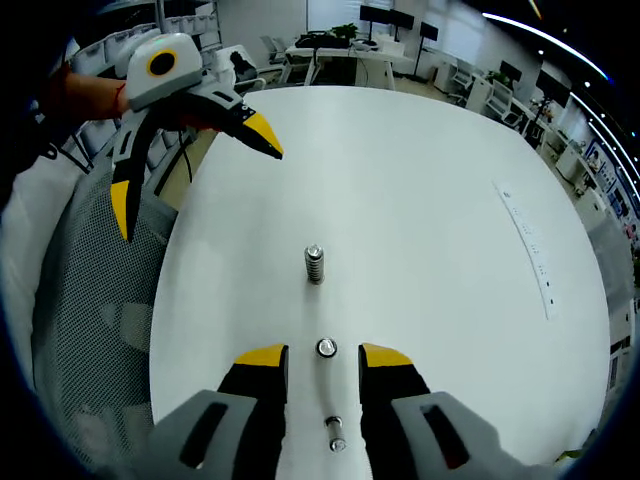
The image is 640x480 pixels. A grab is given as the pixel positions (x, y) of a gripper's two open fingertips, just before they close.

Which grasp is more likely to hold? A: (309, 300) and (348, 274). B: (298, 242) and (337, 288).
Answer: B

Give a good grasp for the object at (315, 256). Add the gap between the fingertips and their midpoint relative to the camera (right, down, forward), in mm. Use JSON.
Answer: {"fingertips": [[296, 276], [333, 257]], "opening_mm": 40, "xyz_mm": [-9, 18, 196]}

